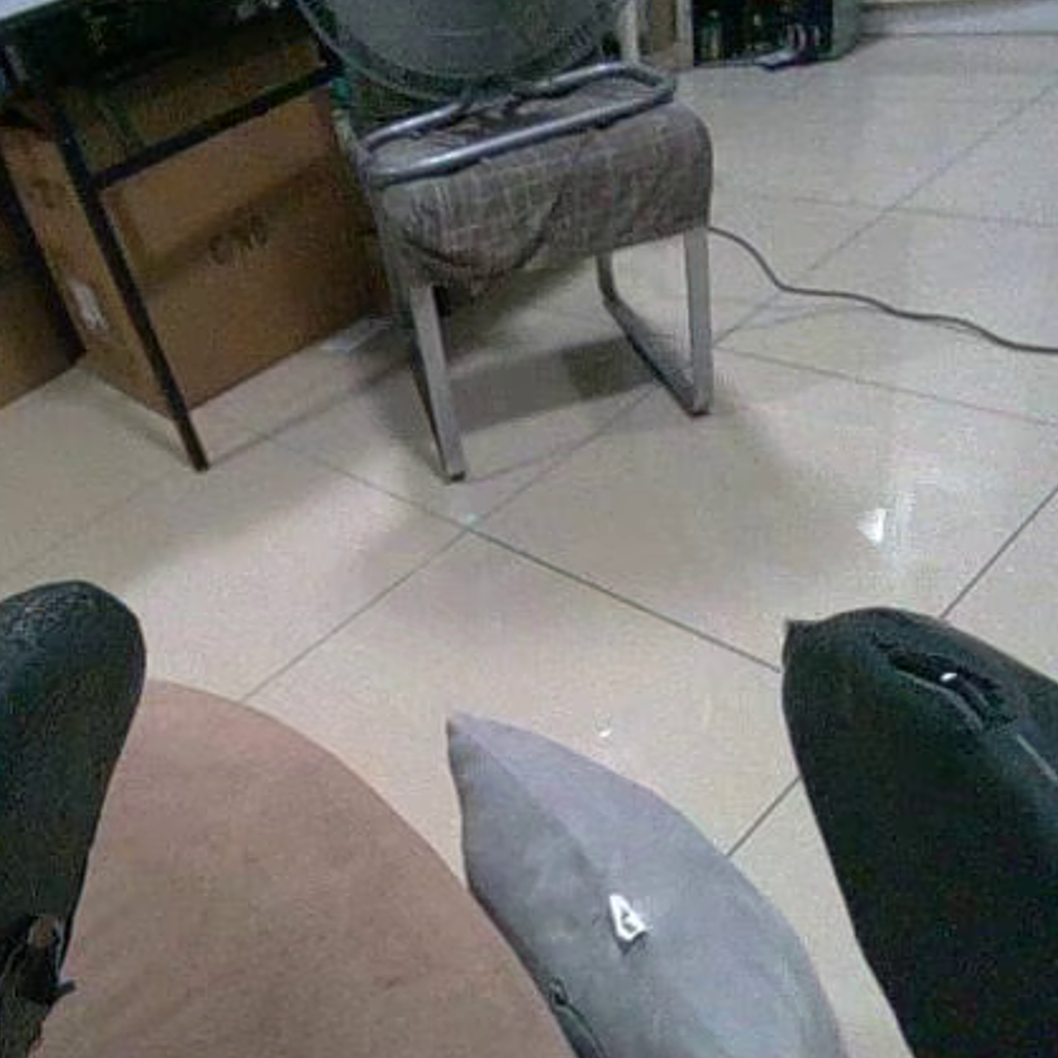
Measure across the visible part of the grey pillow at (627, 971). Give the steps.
Real span ~ 12.8 cm
Edge pixels: (553, 1014), (762, 894)
Span in the image = sqrt((762 - 553)**2 + (1014 - 894)**2) = 241 px
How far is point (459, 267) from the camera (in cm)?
124.1
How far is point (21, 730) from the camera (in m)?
0.076
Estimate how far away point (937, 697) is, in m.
0.079
